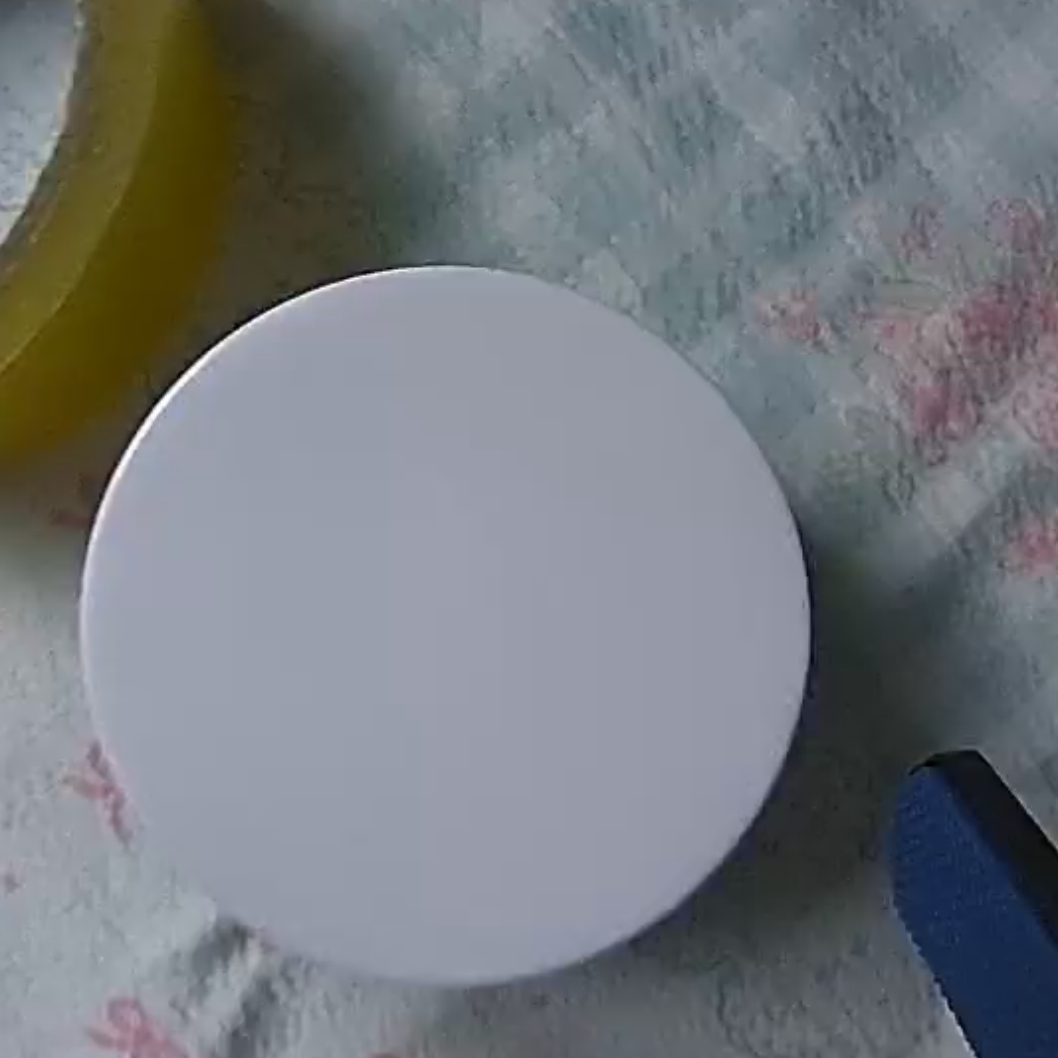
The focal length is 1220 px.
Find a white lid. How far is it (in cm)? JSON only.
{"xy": [442, 585], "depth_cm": 10.9}
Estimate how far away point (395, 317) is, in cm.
11.1
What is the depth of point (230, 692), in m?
0.11
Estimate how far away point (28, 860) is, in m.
0.16
